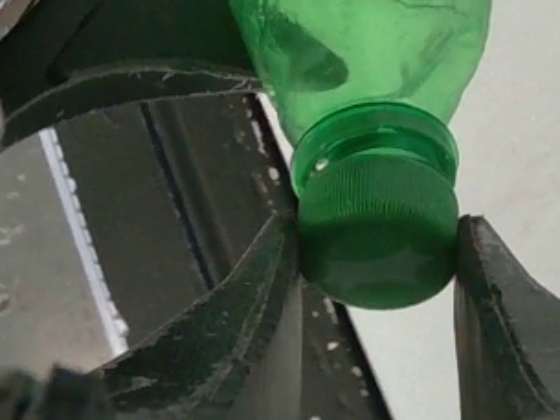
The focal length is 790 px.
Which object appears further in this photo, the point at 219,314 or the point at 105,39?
the point at 105,39

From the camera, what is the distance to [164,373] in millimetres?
81

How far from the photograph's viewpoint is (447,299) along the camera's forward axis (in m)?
0.390

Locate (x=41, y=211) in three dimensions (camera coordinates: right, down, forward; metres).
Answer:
(-0.137, 0.000, 0.486)

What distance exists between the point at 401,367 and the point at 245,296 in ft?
1.013

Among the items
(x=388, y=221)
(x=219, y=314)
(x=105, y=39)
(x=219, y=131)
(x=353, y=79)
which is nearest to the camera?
(x=219, y=314)

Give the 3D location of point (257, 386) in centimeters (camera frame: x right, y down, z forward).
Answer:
(-0.2, 1.8, 8.2)

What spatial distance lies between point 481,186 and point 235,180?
0.134 meters

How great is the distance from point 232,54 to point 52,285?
1.032ft

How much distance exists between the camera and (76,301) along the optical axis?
0.474m

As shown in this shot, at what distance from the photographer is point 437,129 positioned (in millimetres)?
147

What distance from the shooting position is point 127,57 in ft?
0.580

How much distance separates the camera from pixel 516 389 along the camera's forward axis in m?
0.071

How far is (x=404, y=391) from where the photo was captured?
15.67 inches

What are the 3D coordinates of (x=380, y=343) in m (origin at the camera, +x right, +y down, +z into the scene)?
(0.052, 0.067, 0.404)

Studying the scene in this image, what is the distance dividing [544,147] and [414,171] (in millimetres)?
260

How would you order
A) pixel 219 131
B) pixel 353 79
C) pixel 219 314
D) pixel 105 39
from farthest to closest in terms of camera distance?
1. pixel 219 131
2. pixel 105 39
3. pixel 353 79
4. pixel 219 314

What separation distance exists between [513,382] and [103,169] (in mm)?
415

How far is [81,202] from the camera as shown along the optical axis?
1.558 feet

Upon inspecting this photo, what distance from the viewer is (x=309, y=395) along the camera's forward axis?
1.364 feet

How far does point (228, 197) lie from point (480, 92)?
147mm

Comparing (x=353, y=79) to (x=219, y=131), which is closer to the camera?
(x=353, y=79)
